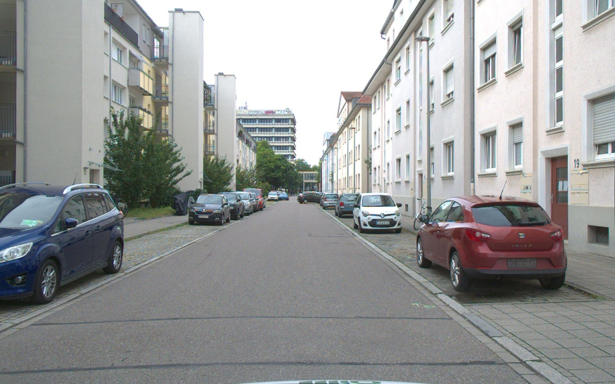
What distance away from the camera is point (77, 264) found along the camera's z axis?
837 centimetres

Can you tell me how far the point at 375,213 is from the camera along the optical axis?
19517 millimetres

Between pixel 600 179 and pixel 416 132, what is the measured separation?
1739cm

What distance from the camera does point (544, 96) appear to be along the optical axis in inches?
572

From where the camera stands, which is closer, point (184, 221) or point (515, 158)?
point (515, 158)

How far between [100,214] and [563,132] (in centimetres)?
1130

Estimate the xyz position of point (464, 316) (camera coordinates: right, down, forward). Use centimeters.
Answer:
(186, 149, 634)

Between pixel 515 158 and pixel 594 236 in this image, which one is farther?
pixel 515 158

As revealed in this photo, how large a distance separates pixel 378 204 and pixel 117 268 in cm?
1197

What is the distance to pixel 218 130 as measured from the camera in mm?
68817

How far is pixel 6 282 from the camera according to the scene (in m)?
6.79

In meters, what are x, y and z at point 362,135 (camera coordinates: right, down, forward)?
(5.31, -5.35, 54.73)

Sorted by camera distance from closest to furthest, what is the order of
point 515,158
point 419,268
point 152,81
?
point 419,268, point 515,158, point 152,81

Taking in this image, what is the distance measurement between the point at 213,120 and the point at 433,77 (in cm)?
5665

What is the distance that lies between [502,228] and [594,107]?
20.8 feet

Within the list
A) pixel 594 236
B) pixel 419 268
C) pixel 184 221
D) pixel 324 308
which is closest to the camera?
pixel 324 308

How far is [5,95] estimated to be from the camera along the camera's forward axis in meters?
23.8

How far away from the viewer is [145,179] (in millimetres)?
30420

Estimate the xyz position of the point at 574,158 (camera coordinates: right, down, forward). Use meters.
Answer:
(6.41, -0.71, 12.68)

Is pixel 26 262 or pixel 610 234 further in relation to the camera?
pixel 610 234

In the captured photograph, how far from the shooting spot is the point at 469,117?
65.5 feet

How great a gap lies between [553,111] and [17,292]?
13.3 m

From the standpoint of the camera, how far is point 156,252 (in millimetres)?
13592
